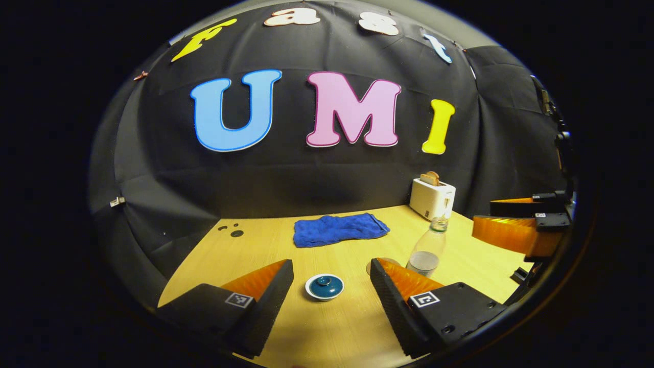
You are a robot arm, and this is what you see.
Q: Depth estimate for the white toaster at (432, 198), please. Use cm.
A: The white toaster at (432, 198) has a depth from the camera of 55.5cm.
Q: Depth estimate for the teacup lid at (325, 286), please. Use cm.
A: The teacup lid at (325, 286) has a depth from the camera of 27.0cm.
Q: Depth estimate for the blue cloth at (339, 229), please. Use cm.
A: The blue cloth at (339, 229) has a depth from the camera of 56.8cm.
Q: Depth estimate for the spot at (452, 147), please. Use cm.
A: The spot at (452, 147) has a depth from the camera of 61.0cm.
